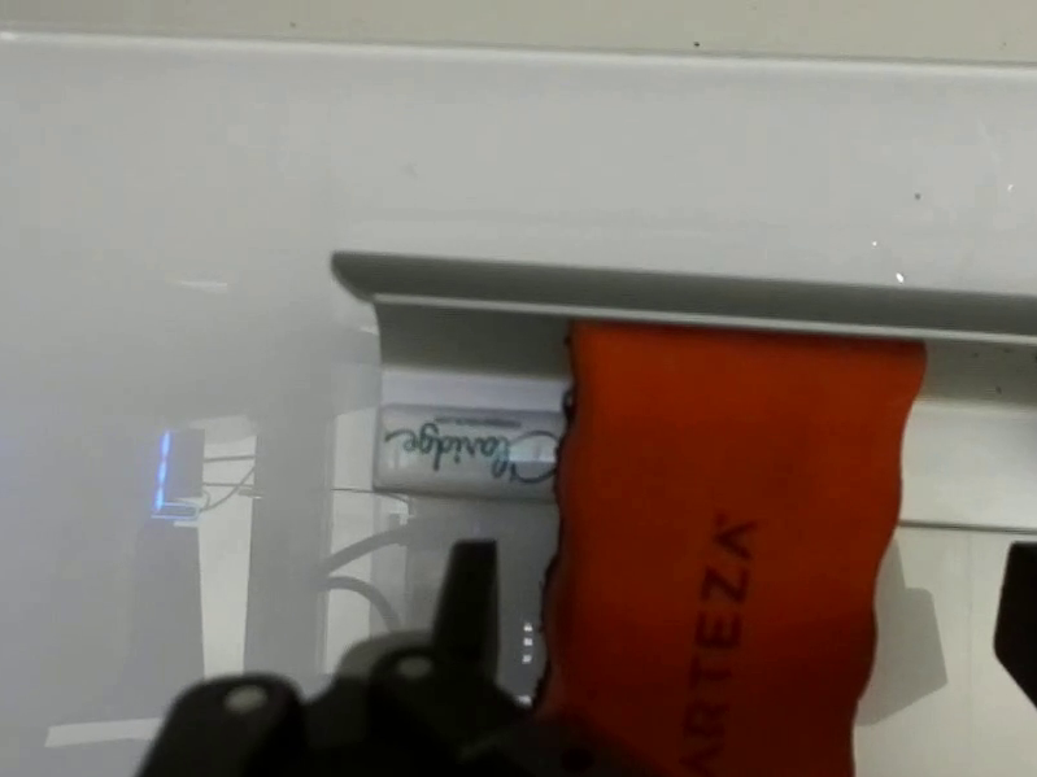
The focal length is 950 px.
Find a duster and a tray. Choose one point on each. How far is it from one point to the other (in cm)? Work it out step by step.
Duster: at (730, 441), depth: about 15.4 cm
Tray: at (636, 288), depth: about 14.7 cm
Gap across the image: about 2.8 cm
Depth gap = 15.4 - 14.7 = 0.7 cm
Total distance = sqrt(gap across the image^2 + depth gap^2) = sqrt(2.8^2 + 0.7^2) = 2.9 cm
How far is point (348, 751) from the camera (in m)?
0.111
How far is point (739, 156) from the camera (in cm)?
21.2
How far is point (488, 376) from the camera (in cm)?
19.8
